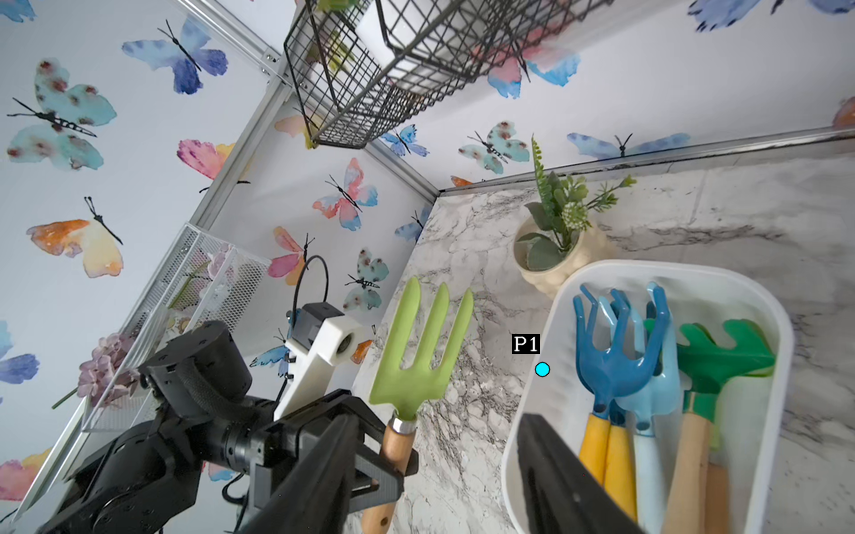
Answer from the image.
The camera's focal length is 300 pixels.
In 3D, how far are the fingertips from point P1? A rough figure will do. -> Roughly 241 mm.
